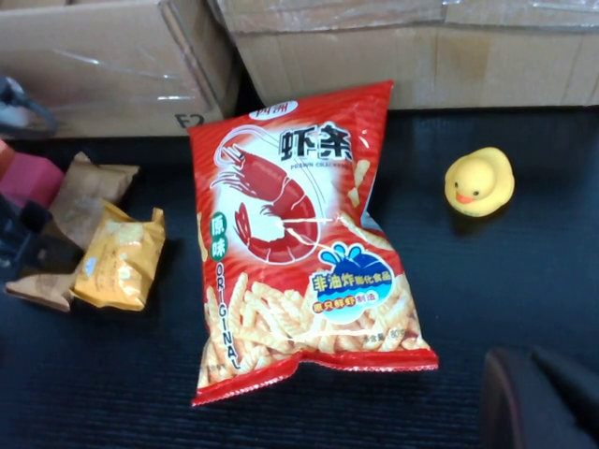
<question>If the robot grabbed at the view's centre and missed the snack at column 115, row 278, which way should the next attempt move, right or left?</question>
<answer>left</answer>
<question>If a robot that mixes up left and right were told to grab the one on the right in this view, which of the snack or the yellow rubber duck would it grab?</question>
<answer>the snack</answer>
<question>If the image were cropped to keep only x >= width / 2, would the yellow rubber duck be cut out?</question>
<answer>no</answer>
